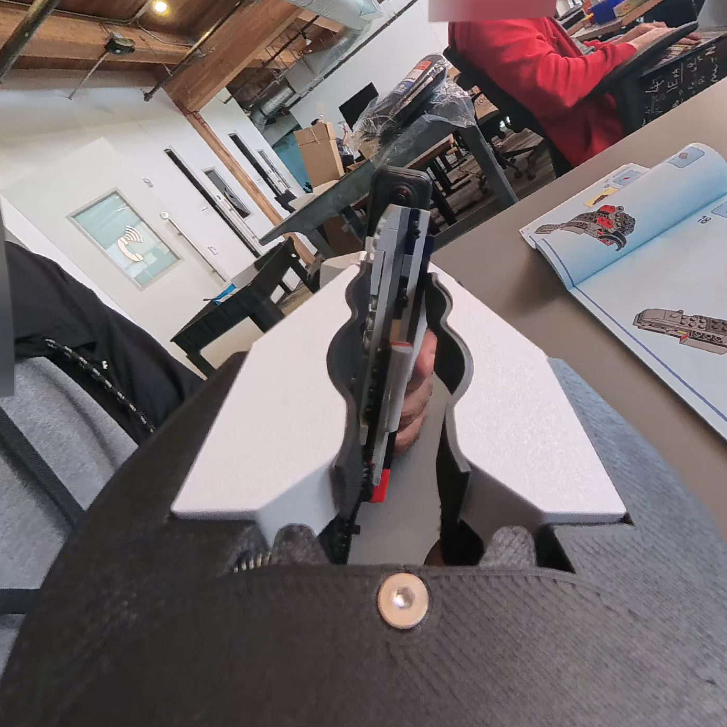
Between pixel (78, 51) and pixel (598, 477), the more distant from the lens is pixel (78, 51).
Depth-wise, pixel (126, 134) exceeds pixel (457, 340) by 458 cm.
The distance from the camera to pixel (175, 483) is 7 cm.
